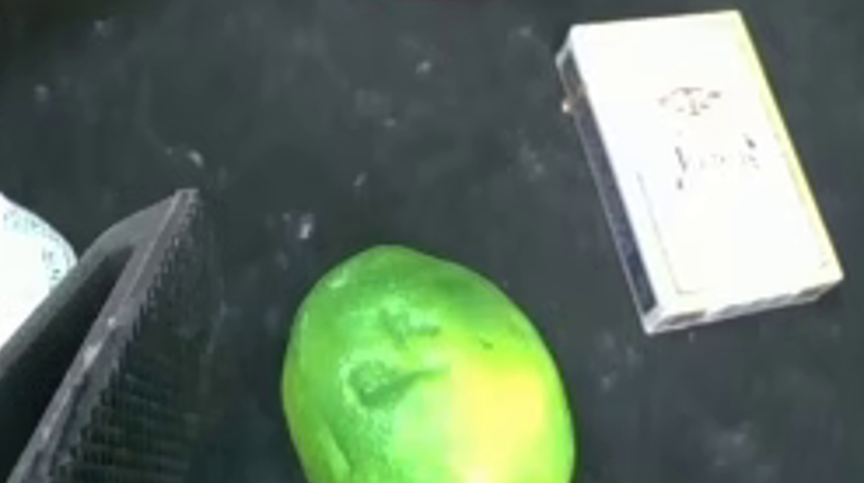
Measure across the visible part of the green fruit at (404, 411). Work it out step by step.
True size ≈ 6.5 cm
Opposite edges: (285, 411), (568, 411)
Size in the image = 568 − 285 = 283 px
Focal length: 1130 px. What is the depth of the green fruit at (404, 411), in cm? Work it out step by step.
Depth = focal length × true size / size in the image = 1130 × 6.5 / 283 = 26.0 cm
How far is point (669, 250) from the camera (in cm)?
33.2
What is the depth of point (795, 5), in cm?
40.6
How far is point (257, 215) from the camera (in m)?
0.315
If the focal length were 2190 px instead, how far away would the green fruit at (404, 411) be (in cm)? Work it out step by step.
Depth = focal length × true size / size in the image = 2190 × 6.5 / 283 = 50.3 cm
